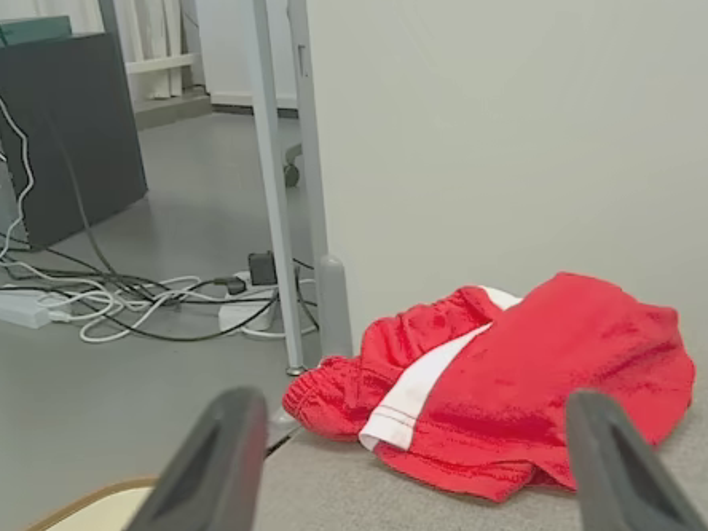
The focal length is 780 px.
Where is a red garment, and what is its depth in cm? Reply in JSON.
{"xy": [466, 370], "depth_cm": 39.4}
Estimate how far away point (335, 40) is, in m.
0.897
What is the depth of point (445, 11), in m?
0.818
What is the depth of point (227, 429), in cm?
9.5
